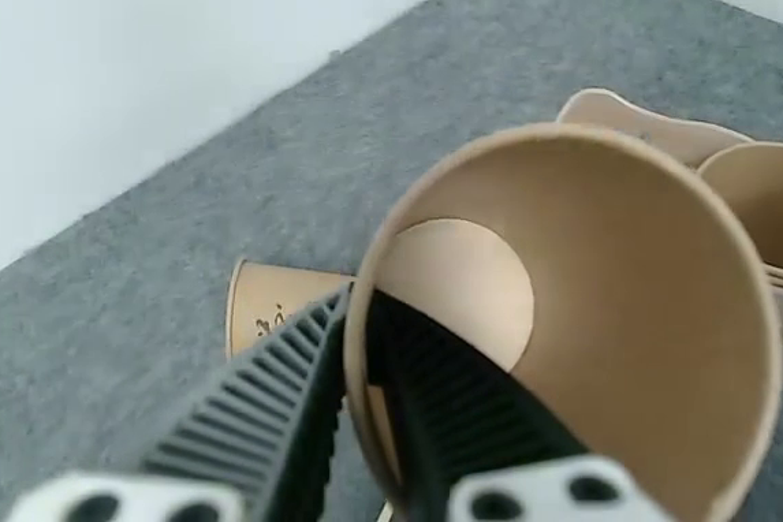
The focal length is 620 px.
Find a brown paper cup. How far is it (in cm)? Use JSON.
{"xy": [649, 347], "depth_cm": 14.9}
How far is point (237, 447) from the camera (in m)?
0.085
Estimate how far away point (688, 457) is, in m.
0.126
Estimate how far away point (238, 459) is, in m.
0.082
